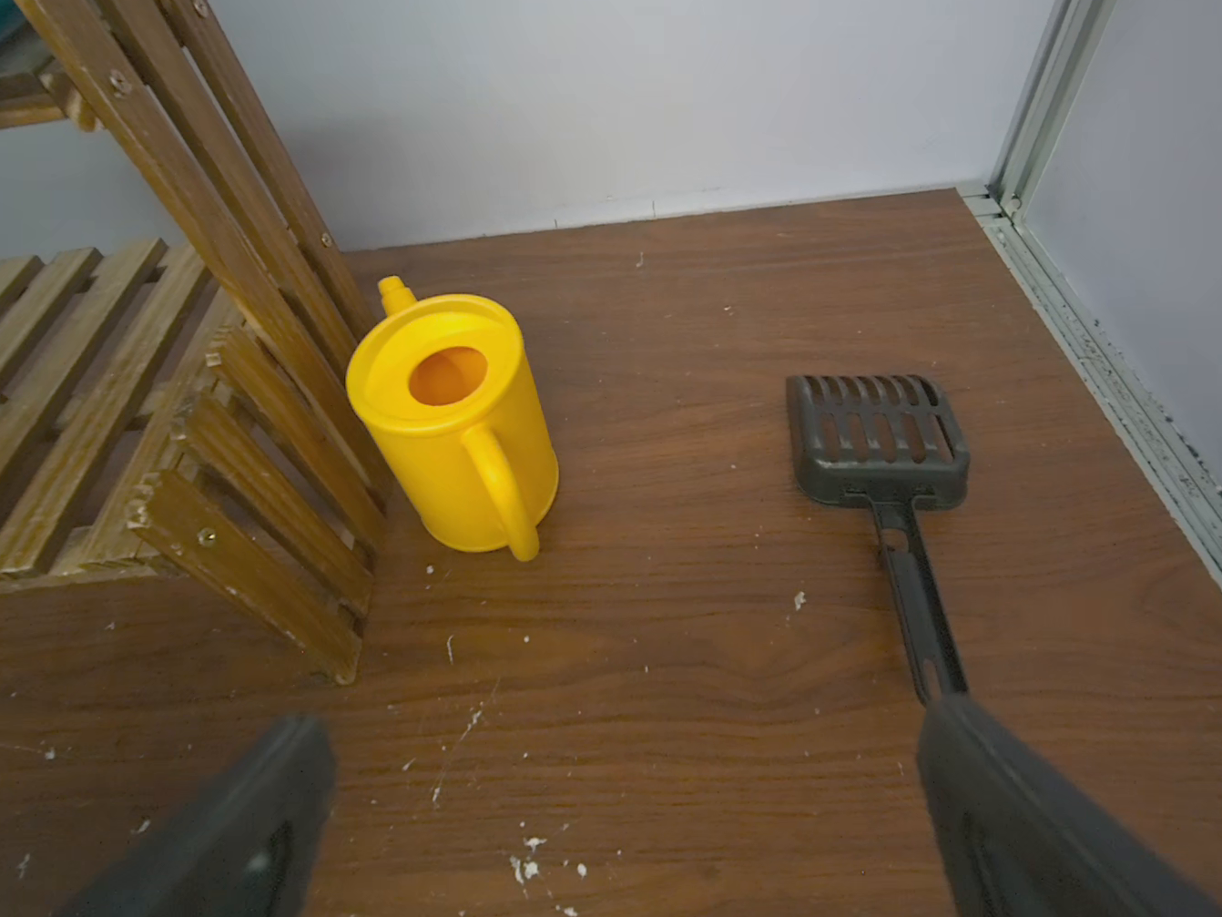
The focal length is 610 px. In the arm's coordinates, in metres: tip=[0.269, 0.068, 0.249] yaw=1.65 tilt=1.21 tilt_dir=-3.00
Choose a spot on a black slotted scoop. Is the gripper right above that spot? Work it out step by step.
Black slotted scoop: pixel (881, 435)
Going straight down, the gripper lands at: (697, 900)
Gap right in the picture ≈ 0.128 m
Gap up in the picture ≈ 0.197 m
Picture right, in the arm's axes = (cos(yaw), sin(yaw)) = (cos(1.65), sin(1.65)) = (-0.079, 0.997)
Picture up, in the arm's axes = (-sin(yaw), cos(yaw)) = (-0.997, -0.079)
Move = gap right × picture right + gap up × picture up = 0.128 × (-0.079, 0.997) + 0.197 × (-0.997, -0.079) = (-0.207, 0.112) m
Goal = tip + move = (0.269, 0.068) + (-0.207, 0.112) = (0.062, 0.180) m
Length of the move = √((-0.207)² + 0.112²) = 0.235 m
Lined up (within 0.02 m)? 0.235 ≥ 0.02, so no
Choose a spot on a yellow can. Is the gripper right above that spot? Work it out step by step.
Yellow can: pixel (453, 416)
Going straight down, the gripper lands at: (697, 900)
Gap right in the picture ≈ -0.095 m
Gap up in the picture ≈ 0.167 m
Picture right, in the arm's axes = (cos(yaw), sin(yaw)) = (cos(1.65), sin(1.65)) = (-0.079, 0.997)
Picture up, in the arm's axes = (-sin(yaw), cos(yaw)) = (-0.997, -0.079)
Move = gap right × picture right + gap up × picture up = -0.095 × (-0.079, 0.997) + 0.167 × (-0.997, -0.079) = (-0.159, -0.108) m
Goal = tip + move = (0.269, 0.068) + (-0.159, -0.108) = (0.110, -0.040) m
Length of the move = √((-0.159)² + (-0.108)²) = 0.192 m
Lined up (within 0.02 m)? 0.192 ≥ 0.02, so no
